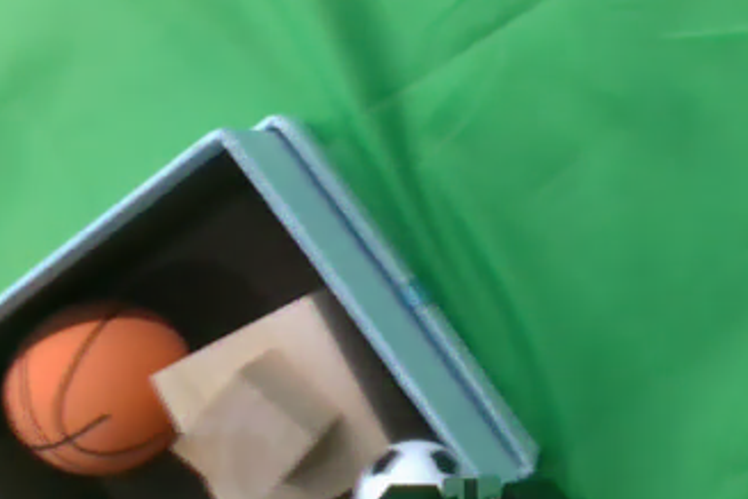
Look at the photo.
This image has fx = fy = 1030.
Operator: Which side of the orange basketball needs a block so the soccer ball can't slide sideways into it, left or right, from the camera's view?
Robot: right
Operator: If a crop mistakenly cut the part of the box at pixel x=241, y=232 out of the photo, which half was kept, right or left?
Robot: right
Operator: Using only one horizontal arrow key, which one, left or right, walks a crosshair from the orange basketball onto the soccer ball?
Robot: right
